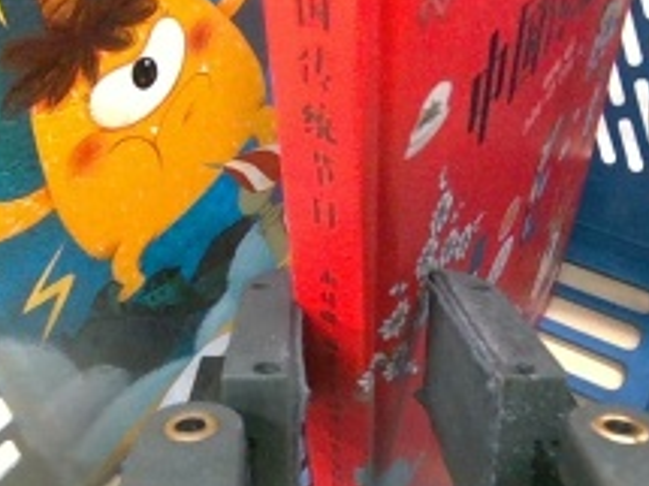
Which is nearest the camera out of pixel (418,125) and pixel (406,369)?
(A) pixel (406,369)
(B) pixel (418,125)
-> (B) pixel (418,125)
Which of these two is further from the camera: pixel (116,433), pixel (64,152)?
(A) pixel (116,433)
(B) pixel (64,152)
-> (A) pixel (116,433)
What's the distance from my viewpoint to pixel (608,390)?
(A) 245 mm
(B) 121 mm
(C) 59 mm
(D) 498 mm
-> (A) 245 mm
